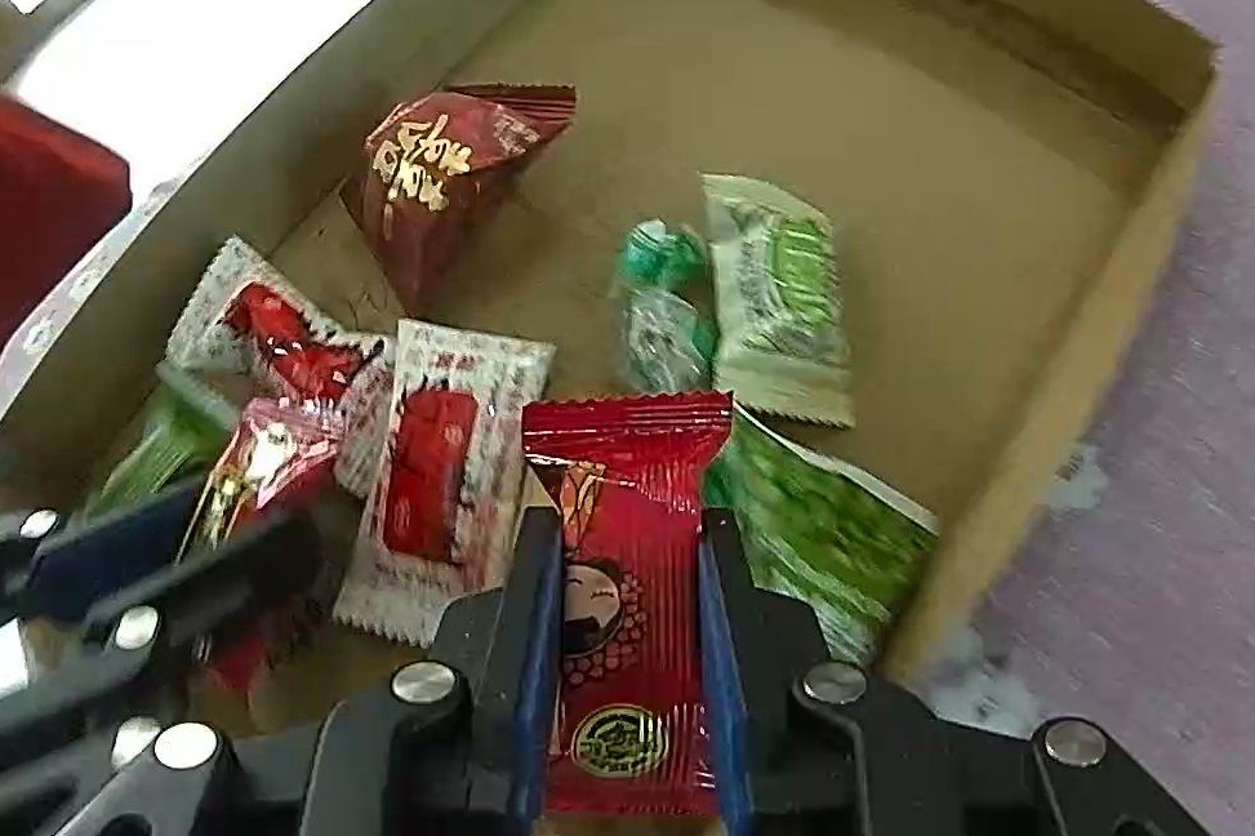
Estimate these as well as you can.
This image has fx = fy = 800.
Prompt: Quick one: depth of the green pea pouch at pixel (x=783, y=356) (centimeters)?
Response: approx. 16.3 cm

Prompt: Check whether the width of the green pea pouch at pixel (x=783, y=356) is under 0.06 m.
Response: yes

